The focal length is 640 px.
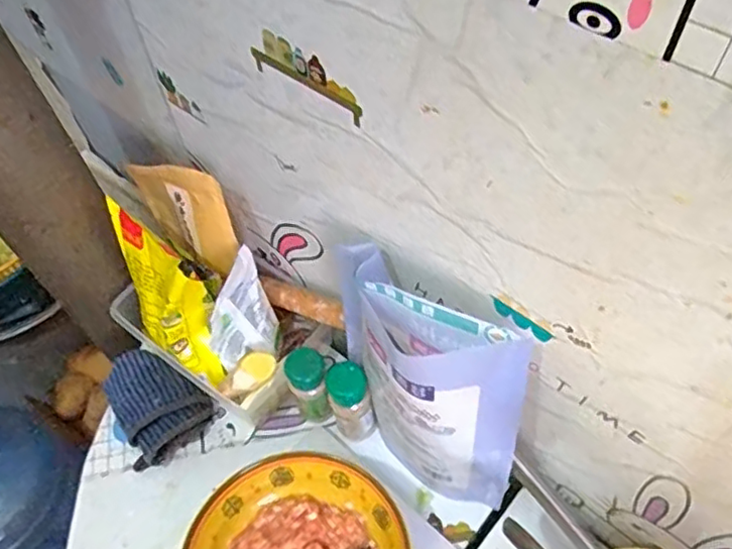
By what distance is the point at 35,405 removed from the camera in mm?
1159

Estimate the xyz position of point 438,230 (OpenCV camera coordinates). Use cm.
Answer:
(4.8, -2.9, 42.7)

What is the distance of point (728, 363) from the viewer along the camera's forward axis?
0.324 m

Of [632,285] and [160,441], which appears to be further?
[160,441]

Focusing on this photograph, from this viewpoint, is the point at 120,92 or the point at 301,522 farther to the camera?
the point at 120,92

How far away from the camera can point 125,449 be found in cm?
66.2

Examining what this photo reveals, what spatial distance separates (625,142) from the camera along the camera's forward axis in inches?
11.05

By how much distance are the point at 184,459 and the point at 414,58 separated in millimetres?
491

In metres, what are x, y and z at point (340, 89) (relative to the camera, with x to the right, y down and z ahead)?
(-0.016, -0.114, 0.396)

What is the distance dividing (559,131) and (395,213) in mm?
174

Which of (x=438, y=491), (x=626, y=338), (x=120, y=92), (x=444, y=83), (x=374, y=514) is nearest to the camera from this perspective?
(x=444, y=83)

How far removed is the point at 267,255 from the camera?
712 mm

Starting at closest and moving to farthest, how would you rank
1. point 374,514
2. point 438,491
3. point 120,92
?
point 374,514 → point 438,491 → point 120,92

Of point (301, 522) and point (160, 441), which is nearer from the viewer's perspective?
point (301, 522)

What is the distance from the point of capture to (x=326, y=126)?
1.438 ft

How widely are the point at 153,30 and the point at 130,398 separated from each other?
0.355 metres

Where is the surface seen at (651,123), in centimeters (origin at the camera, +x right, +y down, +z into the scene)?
(11.6, -6.1, 26.1)

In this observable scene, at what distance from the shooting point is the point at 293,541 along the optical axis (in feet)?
1.797

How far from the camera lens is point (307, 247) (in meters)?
0.620

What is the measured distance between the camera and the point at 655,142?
0.884 feet

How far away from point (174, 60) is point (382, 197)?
226 mm

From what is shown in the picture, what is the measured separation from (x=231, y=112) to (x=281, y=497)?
334 millimetres

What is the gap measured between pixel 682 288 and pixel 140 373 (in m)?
0.536
